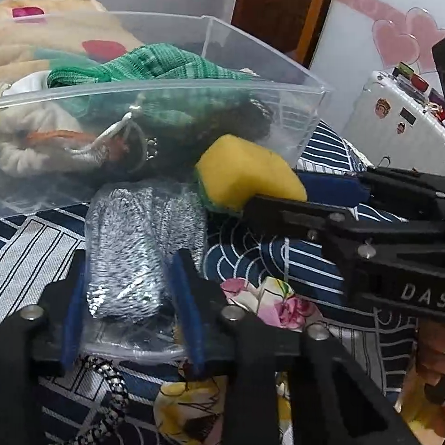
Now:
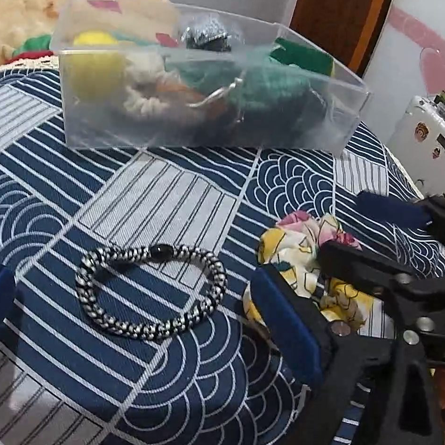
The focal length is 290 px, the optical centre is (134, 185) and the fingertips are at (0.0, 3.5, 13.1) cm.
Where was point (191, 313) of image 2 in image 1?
[94, 428]
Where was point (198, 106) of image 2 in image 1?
[86, 151]
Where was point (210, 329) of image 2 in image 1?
[118, 443]
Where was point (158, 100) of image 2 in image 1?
[34, 152]
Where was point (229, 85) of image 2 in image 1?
[124, 118]
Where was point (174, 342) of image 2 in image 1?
out of view
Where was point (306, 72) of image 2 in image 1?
[233, 82]
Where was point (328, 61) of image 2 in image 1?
[271, 56]
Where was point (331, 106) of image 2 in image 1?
[277, 115]
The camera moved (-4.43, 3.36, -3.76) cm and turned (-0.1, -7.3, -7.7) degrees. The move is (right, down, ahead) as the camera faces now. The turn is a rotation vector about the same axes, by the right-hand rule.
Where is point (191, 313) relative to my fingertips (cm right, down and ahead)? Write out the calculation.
In image 1: (94, 428)
Lens distortion: too large to triangulate
Estimated depth ≈ 11.9 cm
Right of the camera ≈ 2.6 cm
Down from the camera ≈ 5.7 cm
Offset = (right, down, depth) - fingertips = (2.6, 5.7, 11.9) - (0.0, 3.5, 13.1) = (2.6, 2.2, -1.2) cm
Would the fingertips close on that exact spot? no
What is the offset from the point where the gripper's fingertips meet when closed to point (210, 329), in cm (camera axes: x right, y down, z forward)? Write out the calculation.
In image 1: (118, 443)
Lens distortion: too large to triangulate
Estimated depth ≈ 11.7 cm
Right of the camera ≈ 3.5 cm
Down from the camera ≈ 6.5 cm
Offset = (right, down, depth) - fingertips = (3.5, 6.5, 11.7) - (0.0, 3.5, 13.1) = (3.5, 3.0, -1.4) cm
Would the fingertips close on that exact spot? no
